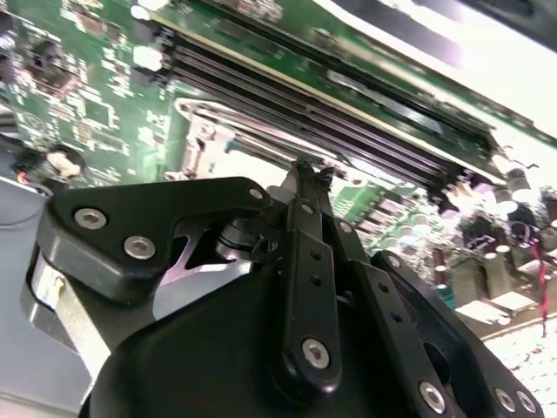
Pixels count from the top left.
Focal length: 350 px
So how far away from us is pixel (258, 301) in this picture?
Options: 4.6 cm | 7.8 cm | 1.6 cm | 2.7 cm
7.8 cm
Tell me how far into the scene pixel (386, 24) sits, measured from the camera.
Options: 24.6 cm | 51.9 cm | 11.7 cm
11.7 cm
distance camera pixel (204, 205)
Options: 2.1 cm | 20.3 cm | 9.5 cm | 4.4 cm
9.5 cm
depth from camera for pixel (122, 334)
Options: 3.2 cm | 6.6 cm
6.6 cm
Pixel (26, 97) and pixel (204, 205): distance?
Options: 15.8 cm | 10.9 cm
15.8 cm
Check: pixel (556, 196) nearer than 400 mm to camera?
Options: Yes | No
Yes
